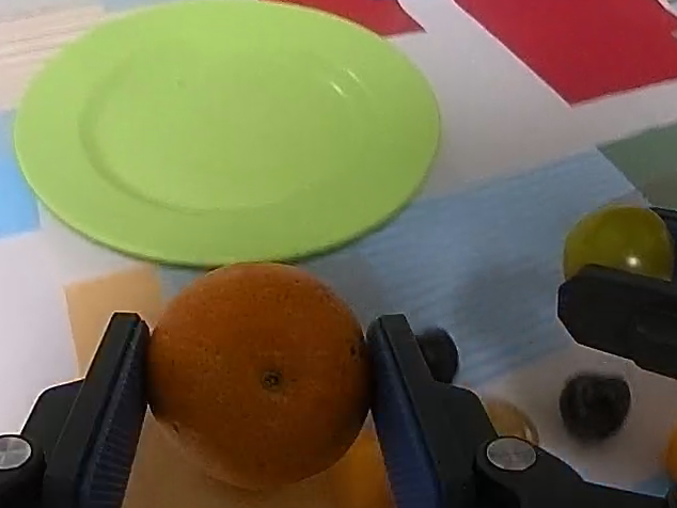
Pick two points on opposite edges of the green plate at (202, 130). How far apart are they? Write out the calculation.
Physical size ≈ 21.5 cm
Opposite edges: (15, 148), (438, 113)
Size in pixels = √((438 - 15)² + (148 - 113)²) = 424 px
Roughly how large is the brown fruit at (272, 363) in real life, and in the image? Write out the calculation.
Physical size ≈ 3.7 cm
Opposite edges: (182, 445), (342, 301)
Size in pixels = √((342 - 182)² + (445 - 301)²) = 215 px
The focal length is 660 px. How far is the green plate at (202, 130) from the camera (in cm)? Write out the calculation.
Depth = focal length · physical size / size in pixels = 660 · 21.5 / 424 = 33.5 cm
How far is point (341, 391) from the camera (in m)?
0.103
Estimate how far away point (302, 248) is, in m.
0.264
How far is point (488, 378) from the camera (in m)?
0.235
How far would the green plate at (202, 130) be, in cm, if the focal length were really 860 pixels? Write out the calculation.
Depth = focal length · physical size / size in pixels = 860 · 21.5 / 424 = 43.6 cm
